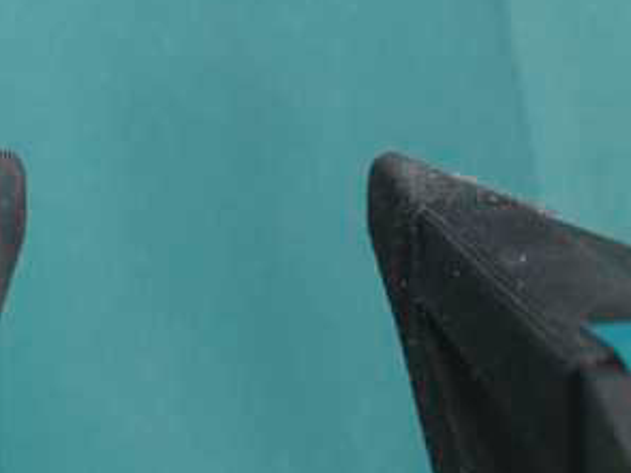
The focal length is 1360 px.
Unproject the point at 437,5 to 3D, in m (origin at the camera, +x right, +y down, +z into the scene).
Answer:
(0.030, -0.056, 0.333)

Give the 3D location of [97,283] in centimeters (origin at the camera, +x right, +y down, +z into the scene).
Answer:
(-4.9, 1.1, 30.5)

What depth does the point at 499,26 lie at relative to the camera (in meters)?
0.332

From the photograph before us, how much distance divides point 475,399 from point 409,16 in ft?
0.681

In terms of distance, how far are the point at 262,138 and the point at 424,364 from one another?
17.7cm

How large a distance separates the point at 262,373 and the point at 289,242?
31 millimetres

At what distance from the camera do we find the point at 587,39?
13.08 inches

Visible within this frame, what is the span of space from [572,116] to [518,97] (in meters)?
0.013

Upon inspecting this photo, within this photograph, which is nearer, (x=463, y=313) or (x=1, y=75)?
(x=463, y=313)

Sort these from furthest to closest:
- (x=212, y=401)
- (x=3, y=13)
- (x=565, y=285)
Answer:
1. (x=3, y=13)
2. (x=212, y=401)
3. (x=565, y=285)

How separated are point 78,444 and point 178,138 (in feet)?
0.244

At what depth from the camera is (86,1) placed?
0.327 metres

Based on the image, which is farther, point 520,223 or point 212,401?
point 212,401

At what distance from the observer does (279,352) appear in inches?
11.92

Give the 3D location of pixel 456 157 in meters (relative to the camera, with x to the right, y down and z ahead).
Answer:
(0.032, -0.018, 0.321)

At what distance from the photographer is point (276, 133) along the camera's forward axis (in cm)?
31.9

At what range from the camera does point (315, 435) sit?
29.7 cm

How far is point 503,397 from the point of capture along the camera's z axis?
122 millimetres

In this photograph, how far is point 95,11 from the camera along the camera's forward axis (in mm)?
327

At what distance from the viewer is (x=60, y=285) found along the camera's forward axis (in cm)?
30.4

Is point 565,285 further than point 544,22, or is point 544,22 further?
point 544,22

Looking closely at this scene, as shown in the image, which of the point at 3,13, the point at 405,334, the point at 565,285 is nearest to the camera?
the point at 565,285
